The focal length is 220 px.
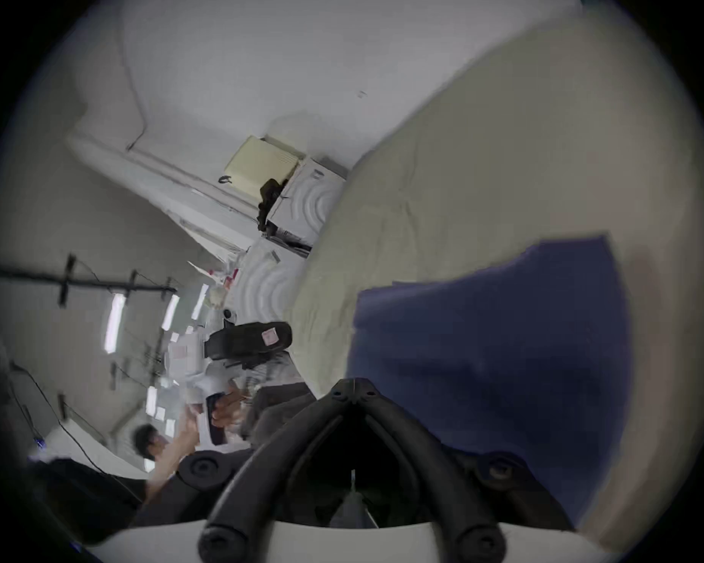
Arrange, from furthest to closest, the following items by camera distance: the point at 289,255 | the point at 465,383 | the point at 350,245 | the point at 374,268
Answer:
the point at 289,255 → the point at 350,245 → the point at 374,268 → the point at 465,383

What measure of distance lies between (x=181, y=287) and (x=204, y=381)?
5632 millimetres

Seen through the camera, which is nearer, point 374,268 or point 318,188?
point 374,268

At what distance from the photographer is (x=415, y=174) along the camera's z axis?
38.4 cm

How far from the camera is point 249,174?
4.227 ft

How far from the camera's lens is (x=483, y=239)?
0.18m

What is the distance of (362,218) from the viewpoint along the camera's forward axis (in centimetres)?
55.2

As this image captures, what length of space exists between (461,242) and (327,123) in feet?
4.49

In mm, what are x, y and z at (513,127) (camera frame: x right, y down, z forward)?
(208, -201, 179)

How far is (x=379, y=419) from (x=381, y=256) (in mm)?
299

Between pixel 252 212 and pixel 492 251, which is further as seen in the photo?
pixel 252 212

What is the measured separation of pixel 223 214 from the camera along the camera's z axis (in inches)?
75.25

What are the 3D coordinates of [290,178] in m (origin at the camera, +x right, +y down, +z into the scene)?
(-0.439, -0.737, 1.395)

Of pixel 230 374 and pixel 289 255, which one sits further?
pixel 289 255

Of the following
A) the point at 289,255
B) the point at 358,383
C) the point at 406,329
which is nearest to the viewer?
the point at 358,383

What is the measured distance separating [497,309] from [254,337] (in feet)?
0.83

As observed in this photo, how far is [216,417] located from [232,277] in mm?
1061

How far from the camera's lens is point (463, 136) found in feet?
0.93

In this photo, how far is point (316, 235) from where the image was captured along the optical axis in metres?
1.31

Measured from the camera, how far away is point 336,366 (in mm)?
333

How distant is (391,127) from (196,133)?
1.79m

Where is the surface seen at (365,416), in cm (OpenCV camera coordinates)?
(0.5, 5.6, 7.8)

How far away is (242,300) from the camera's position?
3.674 feet
